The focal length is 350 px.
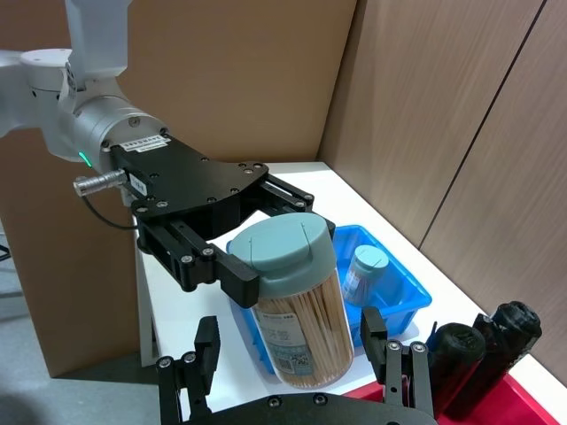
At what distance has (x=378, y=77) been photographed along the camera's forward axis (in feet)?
2.386

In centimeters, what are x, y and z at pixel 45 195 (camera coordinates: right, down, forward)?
(-45.9, -3.5, 67.1)

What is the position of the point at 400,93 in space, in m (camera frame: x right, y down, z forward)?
(0.232, -0.236, 0.683)

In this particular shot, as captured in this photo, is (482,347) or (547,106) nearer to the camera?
(482,347)

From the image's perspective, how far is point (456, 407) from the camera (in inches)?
15.33

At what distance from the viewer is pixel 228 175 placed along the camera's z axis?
0.211m

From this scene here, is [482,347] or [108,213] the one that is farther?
[108,213]

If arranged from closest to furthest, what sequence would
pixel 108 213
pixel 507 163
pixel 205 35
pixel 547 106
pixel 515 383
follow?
pixel 515 383 < pixel 547 106 < pixel 507 163 < pixel 205 35 < pixel 108 213

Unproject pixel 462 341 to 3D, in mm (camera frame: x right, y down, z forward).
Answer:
(147, 105, 283)

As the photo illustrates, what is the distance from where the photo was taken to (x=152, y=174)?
0.206 metres

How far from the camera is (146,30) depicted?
0.614 metres

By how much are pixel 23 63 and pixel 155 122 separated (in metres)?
0.130

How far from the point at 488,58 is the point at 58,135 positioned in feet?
1.900

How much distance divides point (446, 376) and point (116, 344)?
977 millimetres

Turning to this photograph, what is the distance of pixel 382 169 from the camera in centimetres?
75.2

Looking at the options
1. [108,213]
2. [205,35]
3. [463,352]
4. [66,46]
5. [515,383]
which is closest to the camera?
[463,352]

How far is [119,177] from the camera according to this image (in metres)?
0.219

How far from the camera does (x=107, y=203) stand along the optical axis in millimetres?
739

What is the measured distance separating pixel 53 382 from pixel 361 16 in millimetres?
1239

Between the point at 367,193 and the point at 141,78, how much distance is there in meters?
0.529

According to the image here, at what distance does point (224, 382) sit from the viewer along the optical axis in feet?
1.273

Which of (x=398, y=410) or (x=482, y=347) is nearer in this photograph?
(x=398, y=410)

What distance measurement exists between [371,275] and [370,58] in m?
0.493
